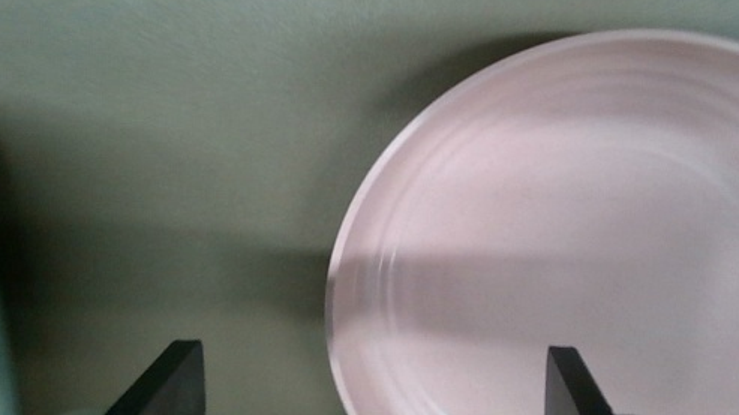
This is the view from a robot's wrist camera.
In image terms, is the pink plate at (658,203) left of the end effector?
no
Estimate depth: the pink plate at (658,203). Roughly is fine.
Maybe 0.21 m.
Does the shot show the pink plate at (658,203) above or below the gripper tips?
The pink plate at (658,203) appears above the gripper tips in the shot.
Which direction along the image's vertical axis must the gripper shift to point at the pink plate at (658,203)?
Up from the camera's view.
